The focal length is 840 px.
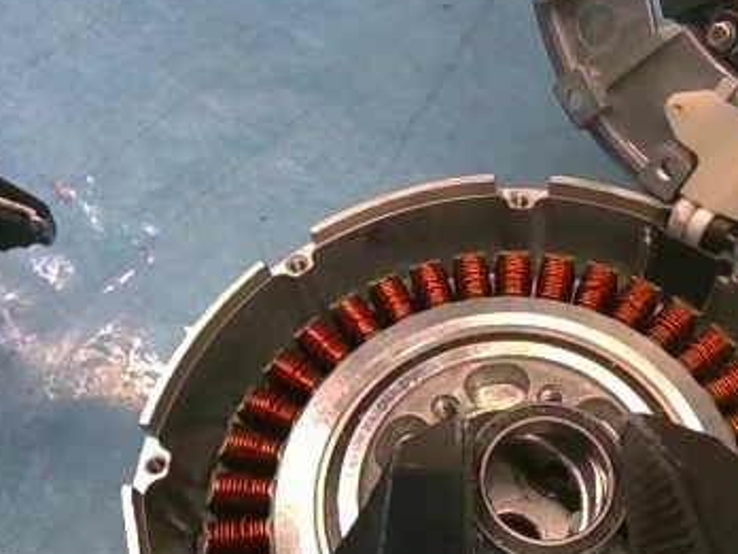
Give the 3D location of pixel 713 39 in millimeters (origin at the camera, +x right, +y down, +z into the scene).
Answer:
(47, -32, 112)

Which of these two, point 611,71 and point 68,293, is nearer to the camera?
point 611,71

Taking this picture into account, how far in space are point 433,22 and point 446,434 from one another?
0.133m

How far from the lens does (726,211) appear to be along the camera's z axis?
0.358ft

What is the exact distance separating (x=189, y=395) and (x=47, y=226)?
3.7 centimetres

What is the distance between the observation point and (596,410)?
0.108m

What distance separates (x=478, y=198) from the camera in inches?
4.81

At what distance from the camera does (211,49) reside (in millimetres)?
208

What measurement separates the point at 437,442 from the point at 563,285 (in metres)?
0.041

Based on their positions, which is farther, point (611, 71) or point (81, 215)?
point (81, 215)

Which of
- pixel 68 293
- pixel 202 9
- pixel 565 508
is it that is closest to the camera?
pixel 565 508

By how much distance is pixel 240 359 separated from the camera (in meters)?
0.121

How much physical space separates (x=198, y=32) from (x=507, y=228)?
0.119 meters

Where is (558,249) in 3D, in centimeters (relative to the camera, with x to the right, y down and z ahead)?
(2.8, -0.4, 12.3)

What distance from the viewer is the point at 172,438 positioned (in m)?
0.113

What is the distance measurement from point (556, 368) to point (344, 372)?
3.0cm

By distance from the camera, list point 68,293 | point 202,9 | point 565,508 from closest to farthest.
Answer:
point 565,508
point 68,293
point 202,9

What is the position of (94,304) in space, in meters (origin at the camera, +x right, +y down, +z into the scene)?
(-0.054, 0.006, 0.172)

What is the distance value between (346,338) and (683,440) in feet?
0.183

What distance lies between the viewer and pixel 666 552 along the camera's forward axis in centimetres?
7.6

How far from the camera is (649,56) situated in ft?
0.377

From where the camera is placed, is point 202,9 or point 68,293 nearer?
point 68,293

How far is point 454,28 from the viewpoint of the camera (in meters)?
0.197
